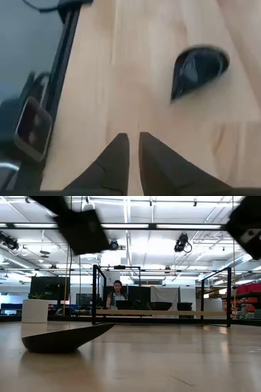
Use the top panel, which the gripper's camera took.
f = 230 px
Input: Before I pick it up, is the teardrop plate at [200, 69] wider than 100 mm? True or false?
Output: false
